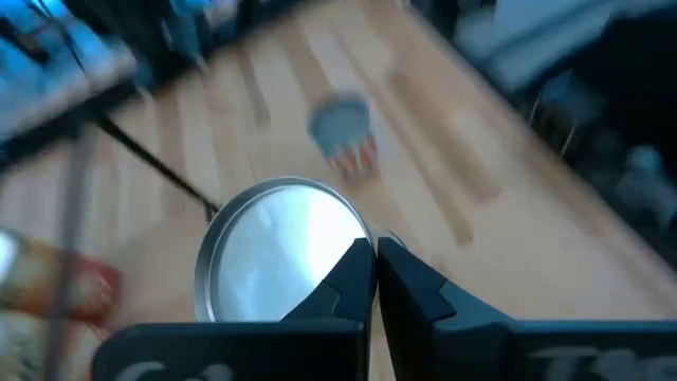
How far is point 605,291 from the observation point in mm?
244

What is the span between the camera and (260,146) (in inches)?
16.67

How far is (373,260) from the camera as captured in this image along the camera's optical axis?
90 mm

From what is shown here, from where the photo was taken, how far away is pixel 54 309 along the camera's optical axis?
10.68 inches

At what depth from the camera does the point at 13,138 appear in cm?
59.6

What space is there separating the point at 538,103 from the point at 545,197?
81 mm

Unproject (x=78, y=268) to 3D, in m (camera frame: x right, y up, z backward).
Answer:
(-0.226, -0.064, -0.291)

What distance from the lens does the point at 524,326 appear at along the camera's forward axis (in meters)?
0.035

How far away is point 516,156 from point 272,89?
1.049ft

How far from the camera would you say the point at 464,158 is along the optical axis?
33.1cm

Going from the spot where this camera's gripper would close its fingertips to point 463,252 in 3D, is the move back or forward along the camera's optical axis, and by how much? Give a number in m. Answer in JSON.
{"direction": "forward", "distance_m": 0.179}

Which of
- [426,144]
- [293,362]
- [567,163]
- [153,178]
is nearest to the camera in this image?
[293,362]

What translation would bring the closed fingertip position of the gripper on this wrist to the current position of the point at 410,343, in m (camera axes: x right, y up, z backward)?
(0.004, -0.012, 0.039)

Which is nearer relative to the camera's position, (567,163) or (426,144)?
(567,163)

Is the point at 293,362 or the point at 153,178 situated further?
the point at 153,178

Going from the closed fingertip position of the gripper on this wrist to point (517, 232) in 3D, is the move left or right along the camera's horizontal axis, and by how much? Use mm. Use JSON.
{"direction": "right", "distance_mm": 136}

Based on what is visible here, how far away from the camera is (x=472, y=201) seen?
1.008 feet

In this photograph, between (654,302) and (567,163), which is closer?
(654,302)

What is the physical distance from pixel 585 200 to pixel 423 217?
0.130m

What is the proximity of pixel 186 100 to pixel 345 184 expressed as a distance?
317mm

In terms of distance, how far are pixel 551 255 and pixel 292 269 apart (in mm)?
233

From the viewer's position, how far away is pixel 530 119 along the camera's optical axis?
32.7 cm

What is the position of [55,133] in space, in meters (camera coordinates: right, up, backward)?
(-0.483, 0.101, -0.571)

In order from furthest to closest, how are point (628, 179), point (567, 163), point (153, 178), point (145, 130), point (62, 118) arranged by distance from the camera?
point (62, 118)
point (145, 130)
point (153, 178)
point (567, 163)
point (628, 179)

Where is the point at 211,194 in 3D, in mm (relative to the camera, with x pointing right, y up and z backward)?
(-157, 0, -410)

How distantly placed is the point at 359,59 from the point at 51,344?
1.364 ft

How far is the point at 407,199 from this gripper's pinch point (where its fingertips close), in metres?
0.226
